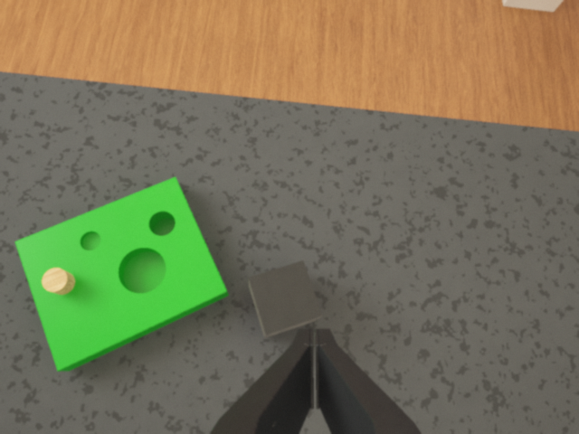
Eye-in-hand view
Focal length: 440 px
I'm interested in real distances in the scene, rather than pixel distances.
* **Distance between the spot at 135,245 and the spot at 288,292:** 9.9 cm
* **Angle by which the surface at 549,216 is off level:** 0°
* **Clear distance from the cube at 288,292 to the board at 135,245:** 1.4 cm
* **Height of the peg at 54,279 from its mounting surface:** 1.2 cm
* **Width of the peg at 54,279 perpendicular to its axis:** 1.4 cm
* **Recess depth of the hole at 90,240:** 0.4 cm
